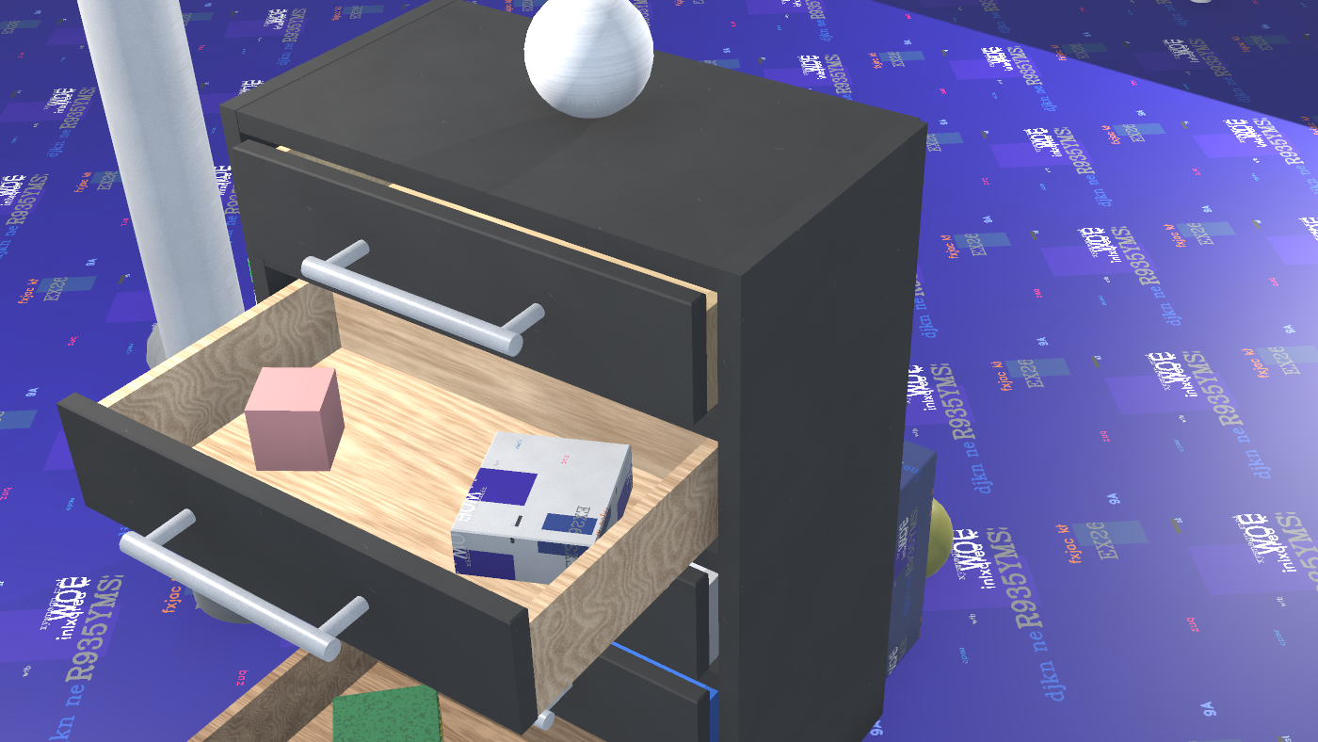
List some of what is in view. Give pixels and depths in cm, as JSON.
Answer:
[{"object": "box", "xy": [539, 506], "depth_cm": 80.6}]

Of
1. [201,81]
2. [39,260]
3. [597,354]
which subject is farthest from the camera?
[201,81]

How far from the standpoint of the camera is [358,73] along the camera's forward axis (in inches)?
35.79

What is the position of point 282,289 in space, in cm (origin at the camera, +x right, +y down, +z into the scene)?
(-21.5, -4.7, 93.3)

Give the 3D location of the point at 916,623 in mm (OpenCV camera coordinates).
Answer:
(178, 175, 1128)

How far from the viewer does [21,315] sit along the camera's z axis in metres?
1.523

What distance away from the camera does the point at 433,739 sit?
1.011 metres

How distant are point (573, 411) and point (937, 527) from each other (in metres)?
0.376

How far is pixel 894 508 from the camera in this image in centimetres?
98.1

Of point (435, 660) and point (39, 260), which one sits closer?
point (435, 660)

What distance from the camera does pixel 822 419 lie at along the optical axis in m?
0.846

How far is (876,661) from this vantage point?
3.417ft

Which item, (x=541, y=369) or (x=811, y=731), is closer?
(x=541, y=369)

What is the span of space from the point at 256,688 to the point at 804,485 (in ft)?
1.293

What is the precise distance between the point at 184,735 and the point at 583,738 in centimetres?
27.7

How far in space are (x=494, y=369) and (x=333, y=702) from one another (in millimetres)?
276

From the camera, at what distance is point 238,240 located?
1.630 m

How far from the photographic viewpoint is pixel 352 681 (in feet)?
3.598
